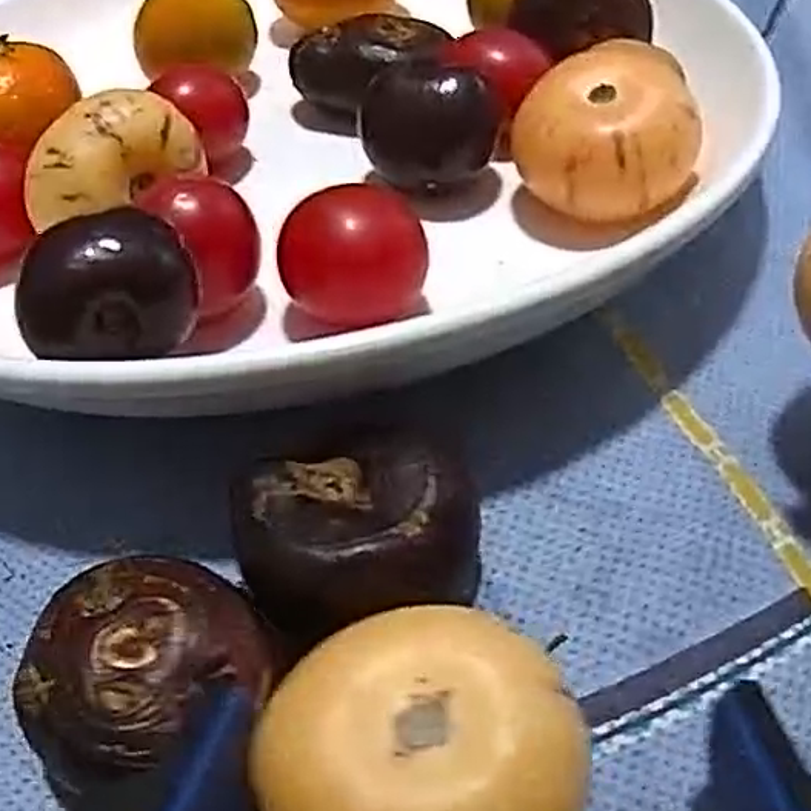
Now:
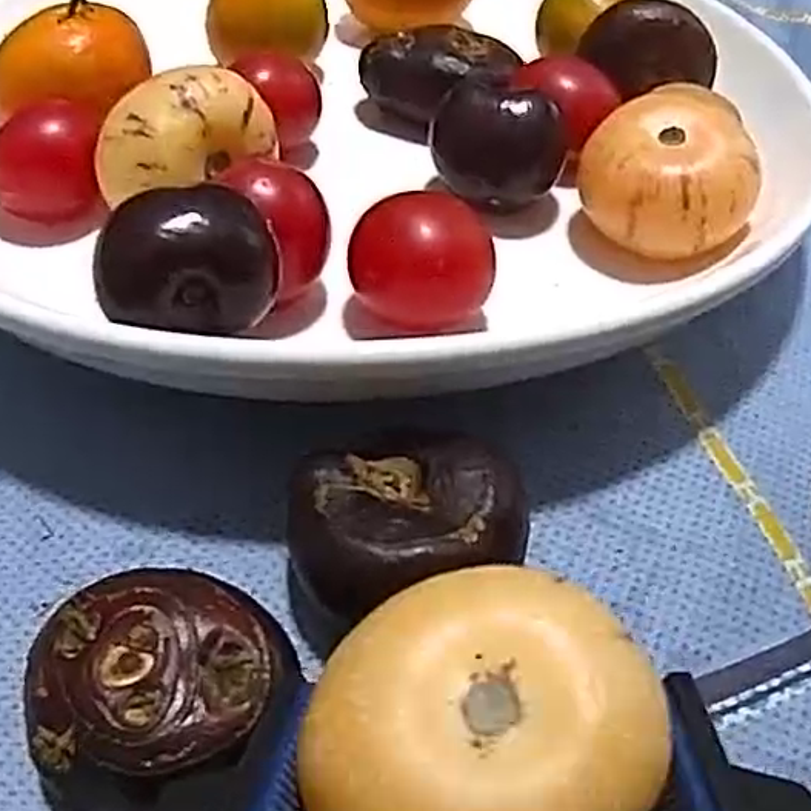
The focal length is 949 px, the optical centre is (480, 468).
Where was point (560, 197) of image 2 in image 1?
[501, 172]
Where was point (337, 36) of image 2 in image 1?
[271, 39]
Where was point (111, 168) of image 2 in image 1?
[40, 204]
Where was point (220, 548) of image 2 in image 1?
hidden
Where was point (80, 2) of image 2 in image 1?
[2, 43]
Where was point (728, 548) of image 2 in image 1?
[698, 514]
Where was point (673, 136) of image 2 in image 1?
[603, 93]
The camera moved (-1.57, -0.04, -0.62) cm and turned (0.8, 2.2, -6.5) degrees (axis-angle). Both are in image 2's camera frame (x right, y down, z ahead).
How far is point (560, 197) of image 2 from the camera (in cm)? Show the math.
Match in image 1: (501, 172)
Lens distortion: too large to triangulate
Depth ~ 23.6 cm
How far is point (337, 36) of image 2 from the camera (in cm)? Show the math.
Match in image 1: (271, 39)
Lens distortion: too large to triangulate
Depth ~ 29.2 cm
